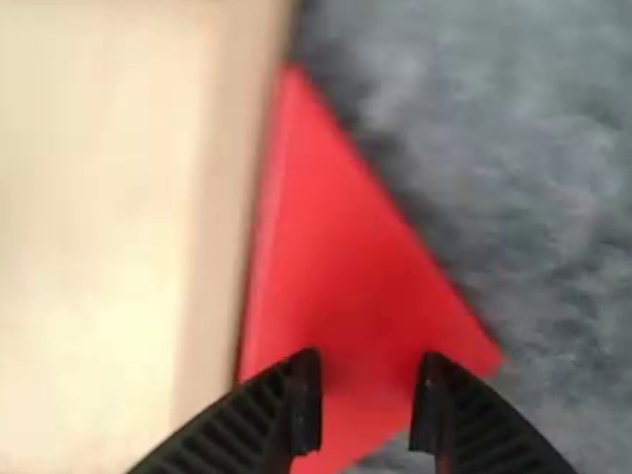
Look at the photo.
What's the depth of the surface at [510, 323] in this frame?

Around 0.122 m.

What's the depth of the surface at [221, 312] in this frame?

Around 0.126 m.

What's the depth of the surface at [257, 241] in this frame?

Around 0.122 m.

What's the depth of the surface at [315, 426] in this frame?

Around 0.114 m.

What's the depth of the surface at [100, 144] in this frame?

Around 0.122 m.

What's the depth of the surface at [148, 464] in this frame?

Around 0.092 m.

Between the surface at [510, 323] and the surface at [479, 439], what's the distance?

Around 0.033 m.

